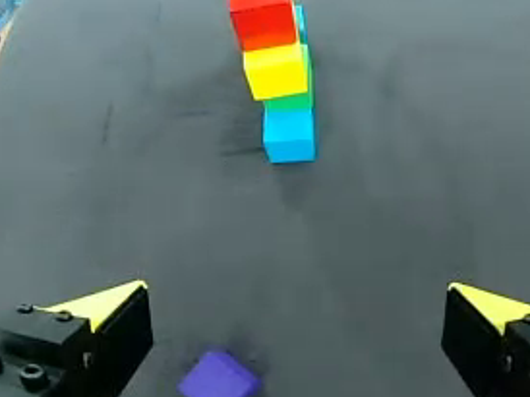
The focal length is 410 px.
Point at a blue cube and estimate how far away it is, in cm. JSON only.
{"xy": [287, 126], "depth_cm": 25.5}
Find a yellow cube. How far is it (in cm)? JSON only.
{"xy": [273, 68], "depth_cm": 21.0}
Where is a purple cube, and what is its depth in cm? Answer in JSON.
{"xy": [219, 382], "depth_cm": 18.8}
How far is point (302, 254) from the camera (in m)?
0.247
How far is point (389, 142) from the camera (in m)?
0.277
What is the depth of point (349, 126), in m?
0.286
